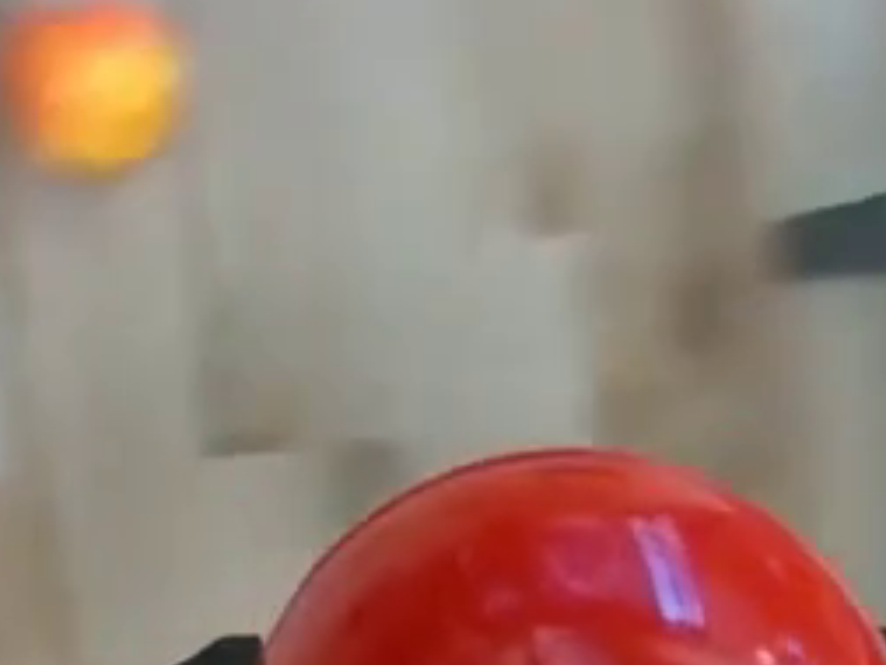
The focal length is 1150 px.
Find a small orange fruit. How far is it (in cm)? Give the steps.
Position in the image: (85, 57)
Edge pixels: (5, 85), (180, 85)
Span in pixels = 180 - 5 = 175 px
True span ≈ 3.2 cm
Distance from the camera = focal length × true span / span in pixels = 1150 × 3.2 / 175 = 21.0 cm
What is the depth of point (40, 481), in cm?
23.4
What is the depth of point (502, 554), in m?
0.081
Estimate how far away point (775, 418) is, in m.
0.289
